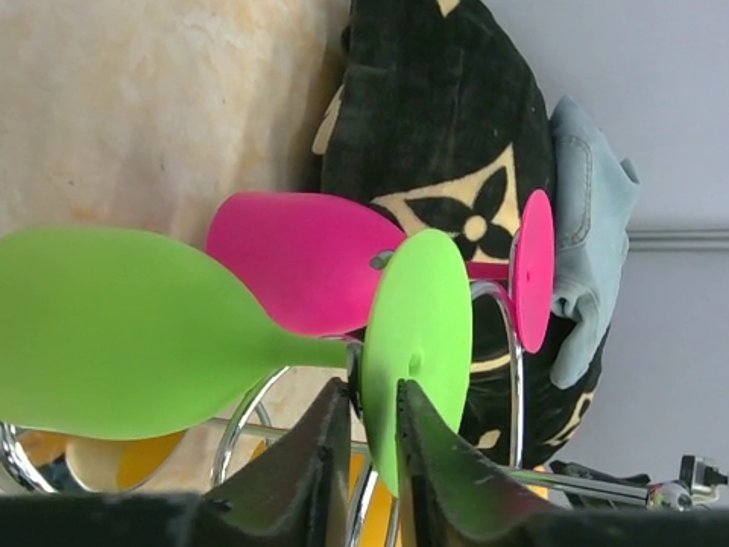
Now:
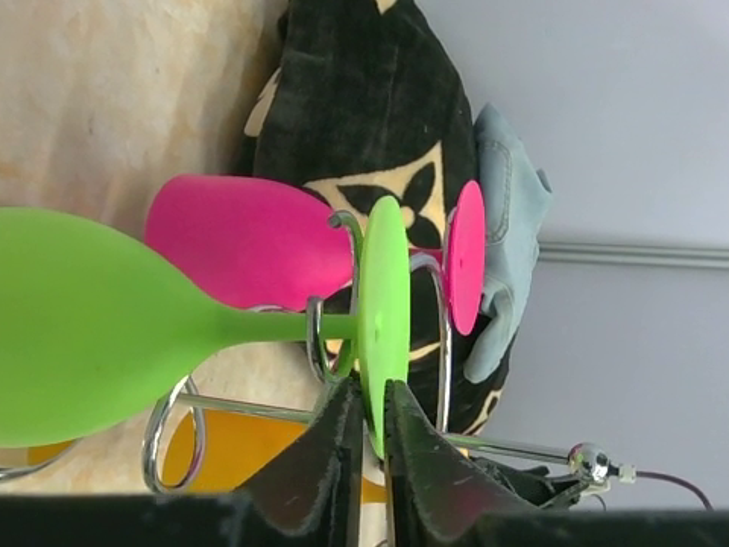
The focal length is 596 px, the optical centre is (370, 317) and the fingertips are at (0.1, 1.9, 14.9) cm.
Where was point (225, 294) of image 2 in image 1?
[282, 314]
